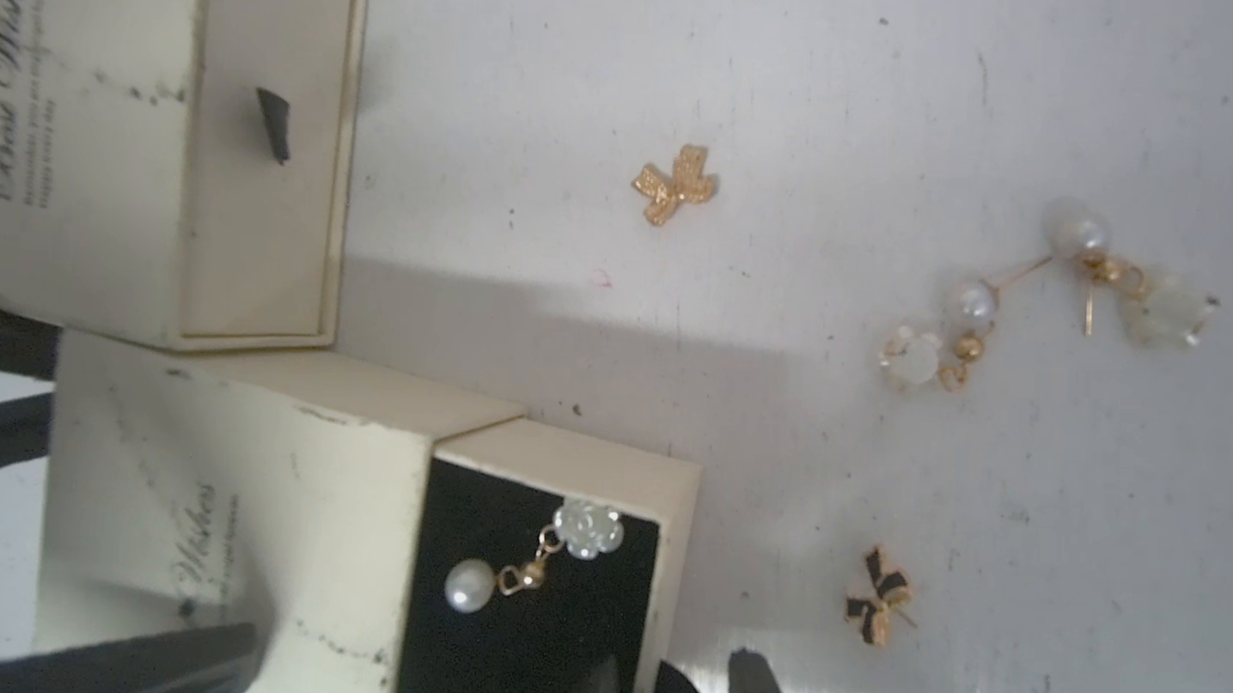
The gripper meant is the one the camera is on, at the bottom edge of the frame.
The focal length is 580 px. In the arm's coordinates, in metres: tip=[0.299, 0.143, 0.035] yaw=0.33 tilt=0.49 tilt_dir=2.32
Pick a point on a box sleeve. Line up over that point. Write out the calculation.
Box sleeve: at (237, 489)
Going straight down, the gripper lands at: (651, 674)
Error right in the image ≈ -0.070 m
Error up in the image ≈ 0.028 m
Image right, in the arm's axes = (cos(yaw), sin(yaw)) = (cos(0.33), sin(0.33)) = (0.946, 0.324)
Image up, in the arm's axes = (-sin(yaw), cos(yaw)) = (-0.324, 0.946)
Move = error right × image right + error up × image up = -0.070 × (0.946, 0.324) + 0.028 × (-0.324, 0.946) = (-0.075, 0.004) m
Goal = tip + move = (0.299, 0.143) + (-0.075, 0.004) = (0.224, 0.147) m
Length of the move = √((-0.075)² + 0.004²) = 0.075 m
Lined up to begin with (within 0.02 m)? 0.075 ≥ 0.02, so no
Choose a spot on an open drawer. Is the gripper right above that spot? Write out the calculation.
Open drawer: at (664, 517)
Going straight down, the gripper lands at: (651, 674)
Error right in the image ≈ 0.004 m
Error up in the image ≈ 0.027 m
Image right, in the arm's axes = (cos(yaw), sin(yaw)) = (cos(0.33), sin(0.33)) = (0.946, 0.324)
Image up, in the arm's axes = (-sin(yaw), cos(yaw)) = (-0.324, 0.946)
Move = error right × image right + error up × image up = 0.004 × (0.946, 0.324) + 0.027 × (-0.324, 0.946) = (-0.005, 0.027) m
Goal = tip + move = (0.299, 0.143) + (-0.005, 0.027) = (0.294, 0.170) m
Length of the move = √((-0.005)² + 0.027²) = 0.027 m
Lined up (within 0.02 m)? 0.027 ≥ 0.02, so no
